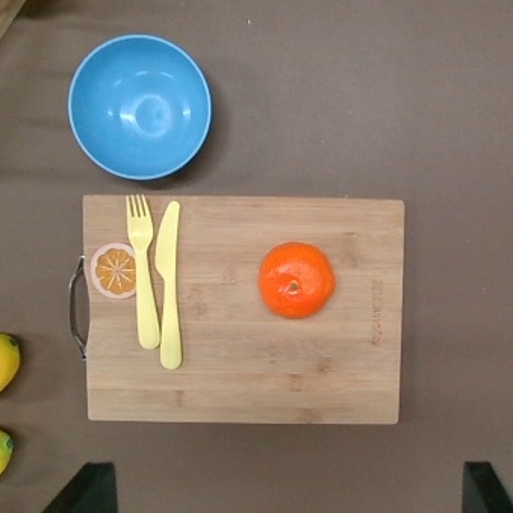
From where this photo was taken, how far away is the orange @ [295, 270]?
I'd estimate 551mm.
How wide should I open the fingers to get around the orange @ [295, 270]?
roughly 72mm
